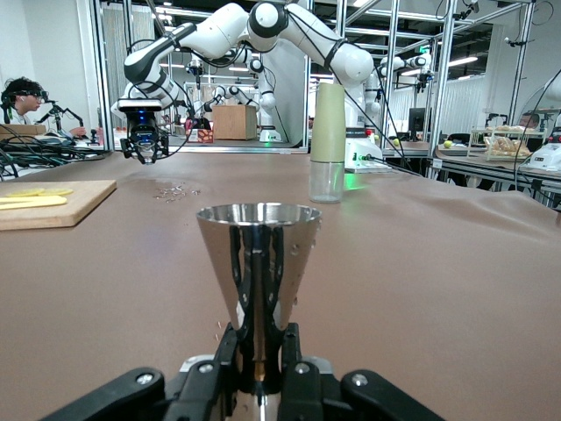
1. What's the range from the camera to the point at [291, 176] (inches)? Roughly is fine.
~41 inches.
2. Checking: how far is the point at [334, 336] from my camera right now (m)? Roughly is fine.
~0.25 metres.
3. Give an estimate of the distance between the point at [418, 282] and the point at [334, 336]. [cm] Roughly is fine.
~14 centimetres.
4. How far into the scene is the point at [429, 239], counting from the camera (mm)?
~479 millimetres.
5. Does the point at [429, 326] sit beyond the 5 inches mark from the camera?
Yes.
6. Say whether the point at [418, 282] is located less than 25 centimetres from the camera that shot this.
No.
